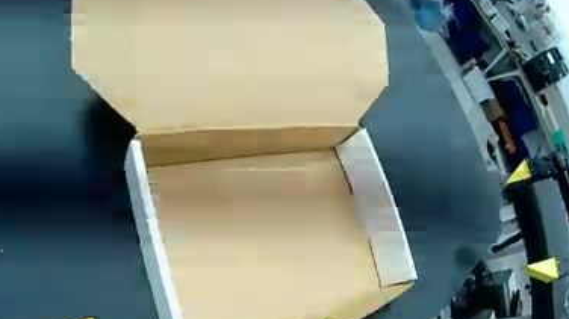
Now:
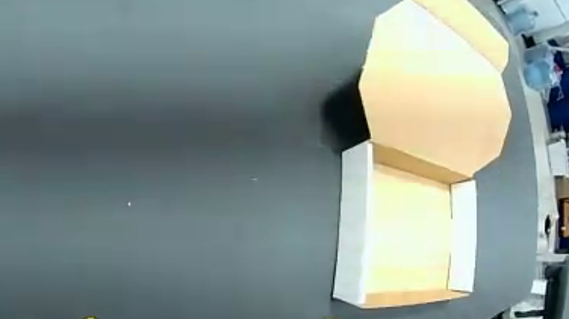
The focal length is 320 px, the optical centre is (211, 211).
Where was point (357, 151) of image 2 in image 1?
[130, 164]
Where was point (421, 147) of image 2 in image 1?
[242, 113]
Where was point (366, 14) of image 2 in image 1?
out of view
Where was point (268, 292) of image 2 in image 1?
out of view
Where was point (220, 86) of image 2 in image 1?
out of view
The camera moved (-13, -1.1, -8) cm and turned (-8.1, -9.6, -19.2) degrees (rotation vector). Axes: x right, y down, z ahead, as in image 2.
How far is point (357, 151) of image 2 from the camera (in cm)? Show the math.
Same point in image 1: (130, 164)
Lens distortion: too large to triangulate
Depth ≈ 26.1 cm
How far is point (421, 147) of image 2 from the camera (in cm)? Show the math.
Same point in image 1: (242, 113)
Lens distortion: too large to triangulate
Depth ≈ 25.8 cm
